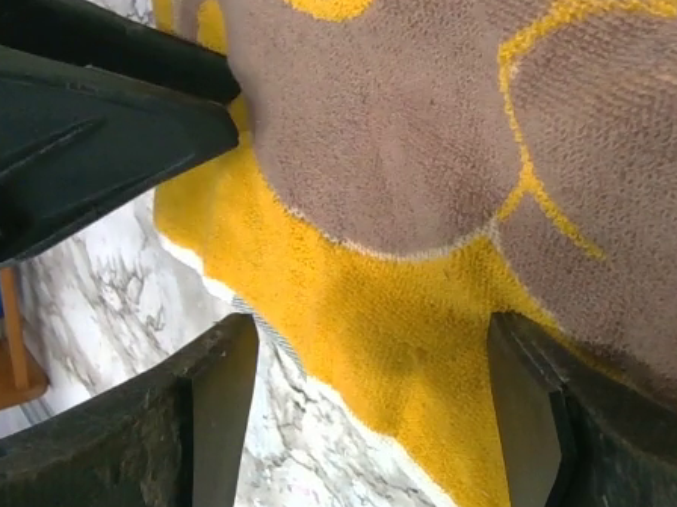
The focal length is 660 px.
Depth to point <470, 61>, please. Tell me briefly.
It's about 12.9 centimetres away.
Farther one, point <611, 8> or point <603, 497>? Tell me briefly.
That's point <611, 8>.
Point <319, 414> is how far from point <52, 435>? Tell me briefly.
~15.4 centimetres
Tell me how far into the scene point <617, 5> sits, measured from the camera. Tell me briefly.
Its depth is about 10.3 centimetres.
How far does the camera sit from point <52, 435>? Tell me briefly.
Close to 8.6 centimetres.
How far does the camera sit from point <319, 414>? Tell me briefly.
Around 23.3 centimetres.
